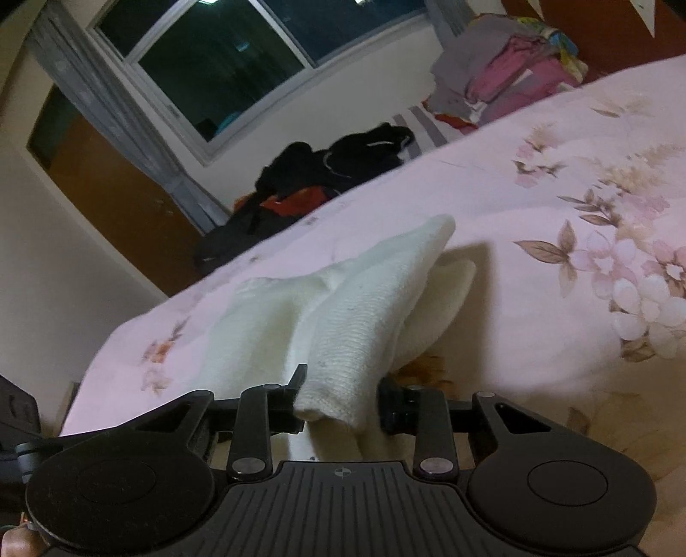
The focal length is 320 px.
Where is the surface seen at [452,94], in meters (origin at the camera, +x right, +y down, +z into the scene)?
(0.473, -0.844, 1.088)

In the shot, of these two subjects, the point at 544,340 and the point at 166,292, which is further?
the point at 166,292

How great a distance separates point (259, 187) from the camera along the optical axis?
4.663 ft

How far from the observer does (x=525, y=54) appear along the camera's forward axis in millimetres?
732

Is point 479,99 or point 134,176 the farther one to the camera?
point 134,176

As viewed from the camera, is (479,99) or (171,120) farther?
(171,120)

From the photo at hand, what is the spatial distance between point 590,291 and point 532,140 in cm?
20.4

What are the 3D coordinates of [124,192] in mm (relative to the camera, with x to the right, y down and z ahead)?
(-1578, -757, 1873)

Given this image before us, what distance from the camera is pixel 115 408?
449mm

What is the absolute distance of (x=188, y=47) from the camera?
1309 millimetres

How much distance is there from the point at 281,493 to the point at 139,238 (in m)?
2.668

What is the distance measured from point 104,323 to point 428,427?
274.0cm

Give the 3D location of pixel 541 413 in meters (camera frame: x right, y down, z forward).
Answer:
(0.108, 0.063, 0.138)

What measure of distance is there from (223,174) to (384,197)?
5.937 ft

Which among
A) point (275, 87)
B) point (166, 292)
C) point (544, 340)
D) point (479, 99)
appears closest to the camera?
point (544, 340)

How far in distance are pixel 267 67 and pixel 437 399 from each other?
195.2 cm

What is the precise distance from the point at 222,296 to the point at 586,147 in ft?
1.617

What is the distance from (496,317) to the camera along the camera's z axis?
0.621 ft

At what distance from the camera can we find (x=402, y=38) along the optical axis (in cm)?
126.3

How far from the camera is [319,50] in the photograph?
1375mm

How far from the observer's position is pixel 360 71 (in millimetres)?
1416

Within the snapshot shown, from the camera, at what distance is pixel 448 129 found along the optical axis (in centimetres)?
103.5

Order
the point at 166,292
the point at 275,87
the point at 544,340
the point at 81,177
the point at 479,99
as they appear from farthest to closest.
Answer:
the point at 166,292 → the point at 81,177 → the point at 275,87 → the point at 479,99 → the point at 544,340
